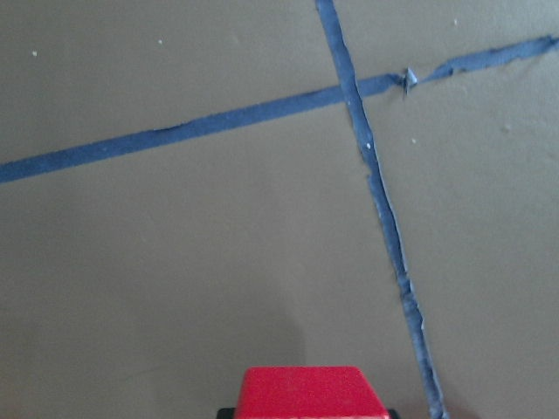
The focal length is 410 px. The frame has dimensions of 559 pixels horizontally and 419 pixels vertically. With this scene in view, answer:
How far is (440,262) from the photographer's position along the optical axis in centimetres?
21.8

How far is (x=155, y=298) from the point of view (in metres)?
0.208

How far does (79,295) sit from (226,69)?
142 mm

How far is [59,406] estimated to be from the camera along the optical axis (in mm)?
199

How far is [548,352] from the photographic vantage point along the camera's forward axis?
21.6cm

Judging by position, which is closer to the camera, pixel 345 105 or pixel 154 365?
pixel 154 365

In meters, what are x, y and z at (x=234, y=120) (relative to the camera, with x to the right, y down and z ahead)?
(-0.025, -0.050, 0.221)

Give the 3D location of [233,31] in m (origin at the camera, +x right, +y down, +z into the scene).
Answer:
(-0.026, -0.101, 0.227)

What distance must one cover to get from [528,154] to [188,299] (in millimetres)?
204

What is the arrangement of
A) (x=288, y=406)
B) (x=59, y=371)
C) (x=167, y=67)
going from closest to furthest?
(x=288, y=406) → (x=59, y=371) → (x=167, y=67)

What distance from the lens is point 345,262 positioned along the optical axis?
21.5cm

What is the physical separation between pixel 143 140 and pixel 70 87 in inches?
1.94

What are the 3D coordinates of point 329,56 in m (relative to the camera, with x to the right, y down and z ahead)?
(0.028, -0.088, 0.228)

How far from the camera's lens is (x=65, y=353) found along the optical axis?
7.94 inches

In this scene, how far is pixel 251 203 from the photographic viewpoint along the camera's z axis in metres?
0.216

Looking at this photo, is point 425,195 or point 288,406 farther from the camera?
point 425,195

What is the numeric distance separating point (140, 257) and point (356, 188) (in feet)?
0.393

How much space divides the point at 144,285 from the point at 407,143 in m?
0.160

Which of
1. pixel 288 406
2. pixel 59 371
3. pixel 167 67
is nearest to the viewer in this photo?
pixel 288 406

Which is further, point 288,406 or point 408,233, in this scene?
point 408,233

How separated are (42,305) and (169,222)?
0.075 meters

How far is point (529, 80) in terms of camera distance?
23.4 centimetres

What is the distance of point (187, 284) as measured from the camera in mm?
209
